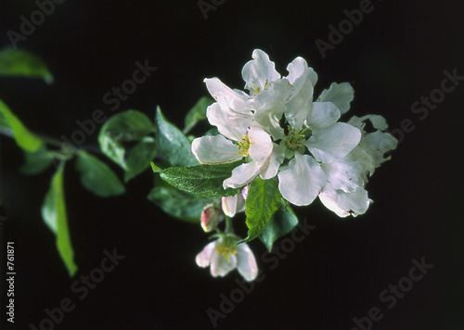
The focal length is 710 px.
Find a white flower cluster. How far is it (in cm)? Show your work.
Position in the image: (294, 136)
Opposite edges: (207, 86), (372, 171)
Size in pixels = √((372 − 207)² + (171 − 86)²) = 186 px
Actual size ≈ 6.4 cm
Distance from the camera = focal length × actual size / size in pixels = 710 × 6.4 / 186 = 24.4 cm
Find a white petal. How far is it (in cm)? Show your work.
Position in the image: (333, 142)
Opposite edges: (310, 150), (360, 133)
Size in pixels = √((360 − 310)² + (150 − 133)²) = 53 px
Actual size ≈ 1.8 cm
Distance from the camera = focal length × actual size / size in pixels = 710 × 1.8 / 53 = 24.1 cm
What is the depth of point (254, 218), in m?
0.247
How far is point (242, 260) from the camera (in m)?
0.301
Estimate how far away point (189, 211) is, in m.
0.317
